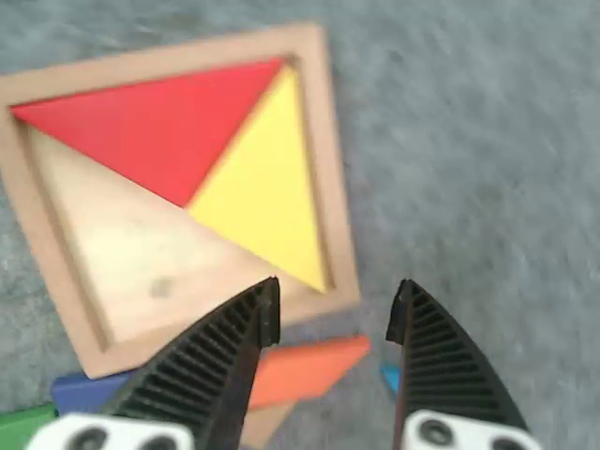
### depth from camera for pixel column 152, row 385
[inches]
3.3in

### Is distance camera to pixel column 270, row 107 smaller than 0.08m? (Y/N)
N

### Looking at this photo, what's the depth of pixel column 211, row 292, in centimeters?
18.8cm

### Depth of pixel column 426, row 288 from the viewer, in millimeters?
211mm

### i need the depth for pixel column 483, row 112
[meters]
0.191m

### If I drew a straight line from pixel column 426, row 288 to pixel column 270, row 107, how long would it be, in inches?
4.6in

